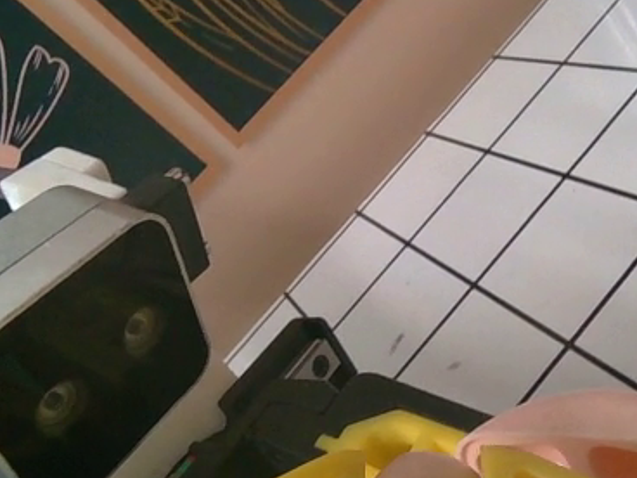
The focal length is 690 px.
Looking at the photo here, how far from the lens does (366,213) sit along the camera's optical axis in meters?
0.625

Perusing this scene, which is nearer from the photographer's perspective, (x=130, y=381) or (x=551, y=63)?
(x=130, y=381)

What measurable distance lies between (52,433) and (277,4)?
589mm

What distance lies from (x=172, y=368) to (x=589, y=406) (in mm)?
76

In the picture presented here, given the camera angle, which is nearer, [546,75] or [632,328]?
[632,328]

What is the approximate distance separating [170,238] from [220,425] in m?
0.066

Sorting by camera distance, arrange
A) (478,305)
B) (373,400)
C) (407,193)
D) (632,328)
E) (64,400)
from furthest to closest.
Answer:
(407,193) → (478,305) → (632,328) → (373,400) → (64,400)

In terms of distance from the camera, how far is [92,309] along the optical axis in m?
0.114

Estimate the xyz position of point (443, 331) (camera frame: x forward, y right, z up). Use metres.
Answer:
(0.451, 0.084, -0.062)

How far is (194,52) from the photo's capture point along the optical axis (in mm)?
635

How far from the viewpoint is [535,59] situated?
1.923 ft

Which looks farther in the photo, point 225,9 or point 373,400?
point 225,9

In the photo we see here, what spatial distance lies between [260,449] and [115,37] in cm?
53.6

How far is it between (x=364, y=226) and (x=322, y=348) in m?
0.436

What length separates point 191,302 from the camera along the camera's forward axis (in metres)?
0.132

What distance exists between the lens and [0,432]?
0.106m

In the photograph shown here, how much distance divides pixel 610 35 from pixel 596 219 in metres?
0.201

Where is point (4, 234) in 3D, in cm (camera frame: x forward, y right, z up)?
(11.7, -5.0, 0.1)

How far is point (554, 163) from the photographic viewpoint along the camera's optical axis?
475 mm

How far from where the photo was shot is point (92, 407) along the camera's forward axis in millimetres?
119

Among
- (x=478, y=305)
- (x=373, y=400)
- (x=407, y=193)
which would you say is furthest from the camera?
(x=407, y=193)

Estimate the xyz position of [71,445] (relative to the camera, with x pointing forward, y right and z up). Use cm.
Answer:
(11.7, -4.0, -3.4)

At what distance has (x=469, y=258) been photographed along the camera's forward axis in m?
0.479
